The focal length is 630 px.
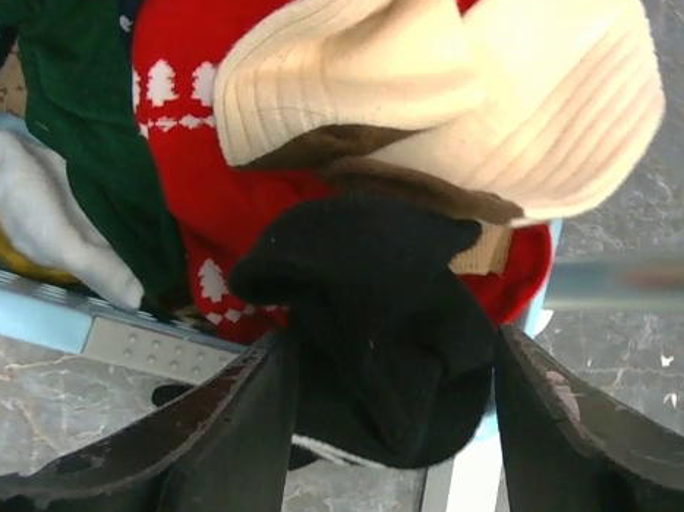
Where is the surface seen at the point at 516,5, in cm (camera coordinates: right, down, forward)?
(5.7, -8.1, 20.1)

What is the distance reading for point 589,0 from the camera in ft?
0.698

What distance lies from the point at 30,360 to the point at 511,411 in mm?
195

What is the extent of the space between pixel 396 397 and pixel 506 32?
0.119 m

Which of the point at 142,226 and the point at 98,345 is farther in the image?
the point at 142,226

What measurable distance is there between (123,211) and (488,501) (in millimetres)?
206

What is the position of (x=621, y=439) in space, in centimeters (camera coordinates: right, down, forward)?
(3.6, 2.4, 7.8)

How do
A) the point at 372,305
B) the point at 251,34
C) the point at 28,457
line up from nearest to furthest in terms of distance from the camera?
1. the point at 372,305
2. the point at 251,34
3. the point at 28,457

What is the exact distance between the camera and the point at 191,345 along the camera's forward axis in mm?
182

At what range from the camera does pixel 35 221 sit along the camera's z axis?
0.215 metres

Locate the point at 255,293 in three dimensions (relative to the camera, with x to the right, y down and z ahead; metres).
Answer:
(-0.018, 0.008, 0.140)

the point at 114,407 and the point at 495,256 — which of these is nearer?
the point at 495,256

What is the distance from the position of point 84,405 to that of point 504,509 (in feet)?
0.681

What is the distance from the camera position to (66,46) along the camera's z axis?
8.22 inches

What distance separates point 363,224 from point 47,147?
0.431 feet

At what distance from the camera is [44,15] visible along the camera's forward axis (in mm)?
204

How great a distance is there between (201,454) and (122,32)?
0.558ft

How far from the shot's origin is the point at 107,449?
8.4 centimetres

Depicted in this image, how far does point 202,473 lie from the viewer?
0.075 m

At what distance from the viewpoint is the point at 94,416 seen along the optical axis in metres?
0.250

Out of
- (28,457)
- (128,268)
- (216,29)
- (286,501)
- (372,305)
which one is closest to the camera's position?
(372,305)

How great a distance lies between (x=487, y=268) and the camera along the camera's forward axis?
0.219 meters

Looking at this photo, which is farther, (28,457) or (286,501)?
(286,501)
